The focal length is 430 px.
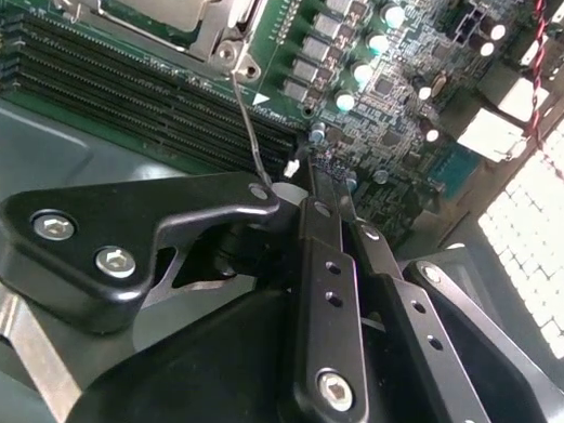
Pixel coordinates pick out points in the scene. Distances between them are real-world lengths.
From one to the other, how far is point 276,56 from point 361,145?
60 mm

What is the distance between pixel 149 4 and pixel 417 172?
14.8cm

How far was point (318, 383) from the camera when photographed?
0.211ft

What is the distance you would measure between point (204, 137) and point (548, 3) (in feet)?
0.52

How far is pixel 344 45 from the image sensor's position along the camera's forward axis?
0.19 meters

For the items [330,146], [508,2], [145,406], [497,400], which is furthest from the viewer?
[330,146]

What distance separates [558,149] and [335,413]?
15.0 cm

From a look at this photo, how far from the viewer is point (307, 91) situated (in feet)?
0.64

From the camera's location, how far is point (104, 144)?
216mm

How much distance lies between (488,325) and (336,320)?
50 millimetres

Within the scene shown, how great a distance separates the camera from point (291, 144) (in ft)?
0.69

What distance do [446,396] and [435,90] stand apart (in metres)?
0.15

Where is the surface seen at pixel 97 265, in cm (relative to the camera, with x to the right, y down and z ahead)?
(-3.0, 0.9, 7.0)

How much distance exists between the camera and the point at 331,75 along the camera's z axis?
194 mm

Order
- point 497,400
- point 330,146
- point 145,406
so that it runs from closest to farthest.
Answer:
point 145,406 < point 497,400 < point 330,146

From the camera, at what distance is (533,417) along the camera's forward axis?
8.3 centimetres

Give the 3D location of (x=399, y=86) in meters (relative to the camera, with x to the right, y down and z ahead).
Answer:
(0.054, -0.058, 0.196)

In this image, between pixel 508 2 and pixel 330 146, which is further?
pixel 330 146

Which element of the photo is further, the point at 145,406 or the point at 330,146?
the point at 330,146

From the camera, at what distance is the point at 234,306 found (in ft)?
0.27

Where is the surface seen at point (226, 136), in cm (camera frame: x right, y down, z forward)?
(-2.7, -3.7, 21.2)

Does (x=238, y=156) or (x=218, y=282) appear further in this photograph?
(x=238, y=156)

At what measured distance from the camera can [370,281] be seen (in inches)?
4.09
